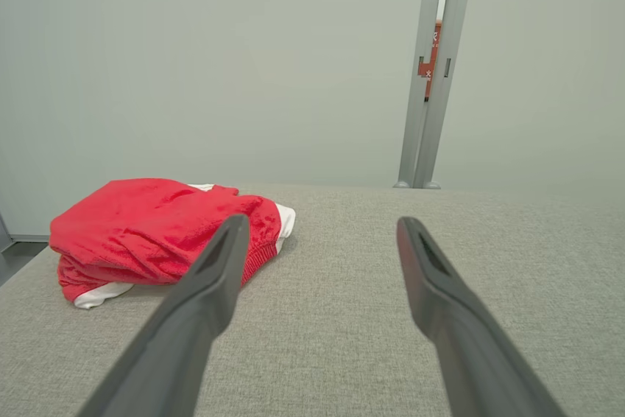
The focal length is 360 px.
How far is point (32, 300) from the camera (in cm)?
29.7
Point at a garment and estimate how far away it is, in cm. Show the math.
Location: (129, 237)
Edge pixels: (56, 251), (295, 213)
Size in pixels = sqrt((295 - 56)**2 + (251 - 213)**2) = 242 px
Actual size ~ 19.5 cm
Depth = focal length * actual size / size in pixels = 360 * 19.5 / 242 = 29.0 cm
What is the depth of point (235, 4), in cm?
64.8
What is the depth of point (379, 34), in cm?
66.6
